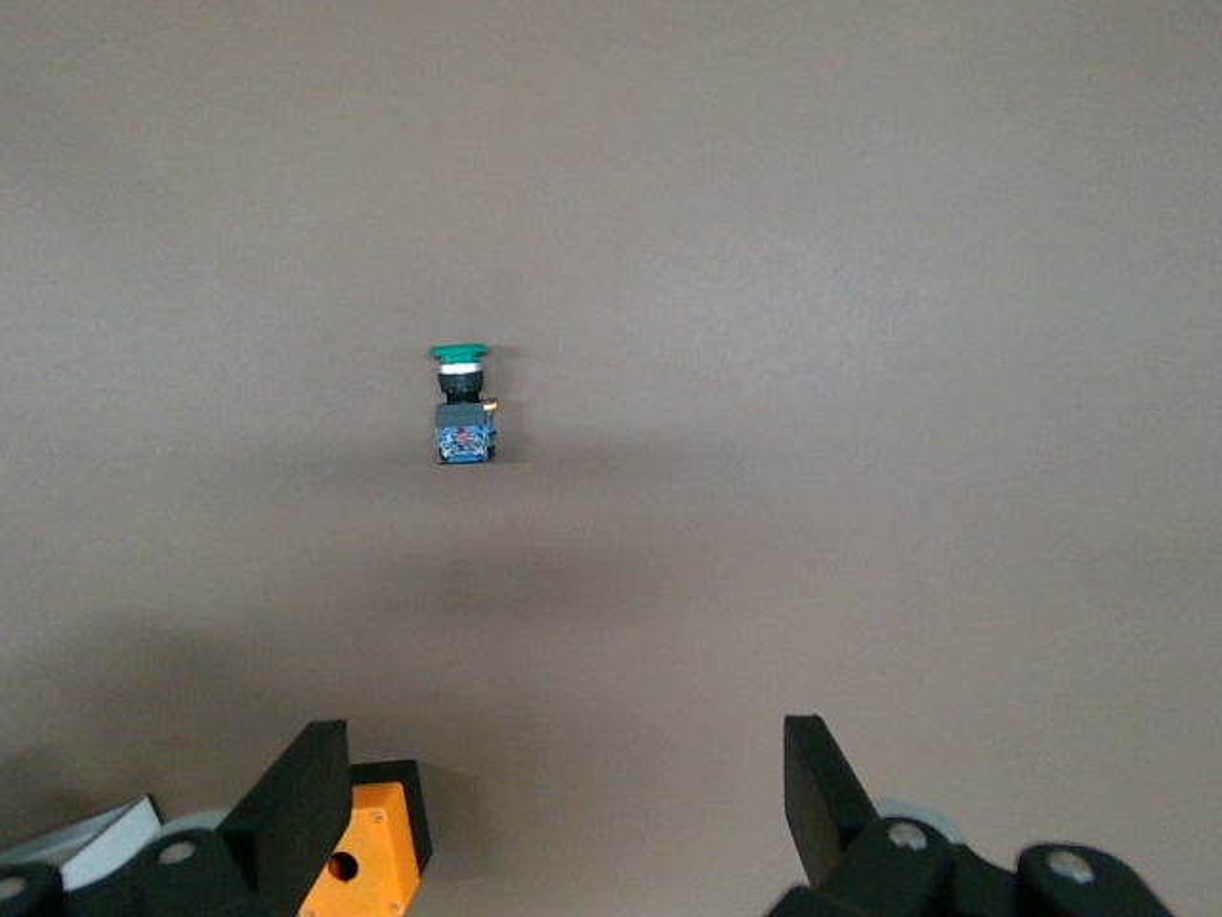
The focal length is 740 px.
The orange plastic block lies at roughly 49 centimetres from the camera.
